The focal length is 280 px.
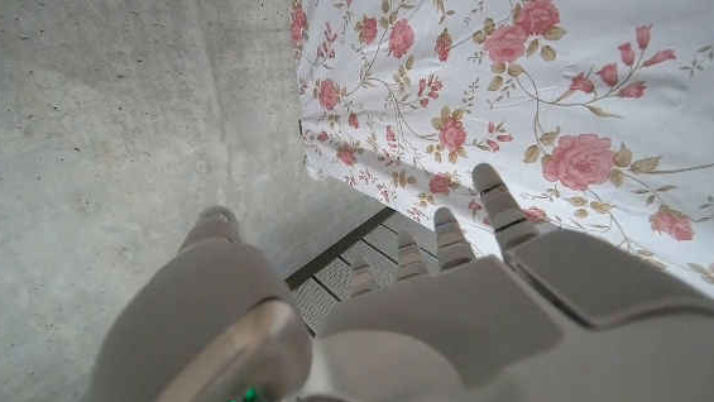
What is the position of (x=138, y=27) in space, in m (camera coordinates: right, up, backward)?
(-0.506, 0.368, -0.641)

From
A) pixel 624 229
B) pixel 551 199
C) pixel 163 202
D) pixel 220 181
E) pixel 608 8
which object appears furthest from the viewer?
pixel 220 181

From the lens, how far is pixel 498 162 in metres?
0.491

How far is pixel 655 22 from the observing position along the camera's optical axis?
0.336 metres

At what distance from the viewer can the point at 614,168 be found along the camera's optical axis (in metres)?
0.390

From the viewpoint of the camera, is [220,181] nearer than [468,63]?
No

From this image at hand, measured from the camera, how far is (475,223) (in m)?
0.551

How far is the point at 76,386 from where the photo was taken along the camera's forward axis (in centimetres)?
76.2

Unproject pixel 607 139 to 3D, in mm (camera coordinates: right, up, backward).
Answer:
(333, 74, -389)

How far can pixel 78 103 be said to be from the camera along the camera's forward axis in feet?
1.989

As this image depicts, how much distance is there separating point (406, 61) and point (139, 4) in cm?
61.4

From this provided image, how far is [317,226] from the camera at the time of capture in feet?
4.150

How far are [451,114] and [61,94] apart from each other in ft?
2.658

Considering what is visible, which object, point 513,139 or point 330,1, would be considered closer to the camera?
point 513,139

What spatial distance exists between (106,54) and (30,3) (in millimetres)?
120

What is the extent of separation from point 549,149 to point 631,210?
12.3cm

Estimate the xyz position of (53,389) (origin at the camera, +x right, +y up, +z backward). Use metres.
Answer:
(-0.832, -0.476, -0.725)

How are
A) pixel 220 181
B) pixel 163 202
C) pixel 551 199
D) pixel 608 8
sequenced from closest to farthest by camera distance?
pixel 608 8, pixel 551 199, pixel 163 202, pixel 220 181

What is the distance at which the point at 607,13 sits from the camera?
360 mm

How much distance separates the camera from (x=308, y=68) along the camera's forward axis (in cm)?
78.4

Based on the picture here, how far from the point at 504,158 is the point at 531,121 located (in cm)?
6.3

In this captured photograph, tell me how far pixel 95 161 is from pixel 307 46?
1.918 ft

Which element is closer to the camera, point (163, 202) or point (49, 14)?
point (49, 14)
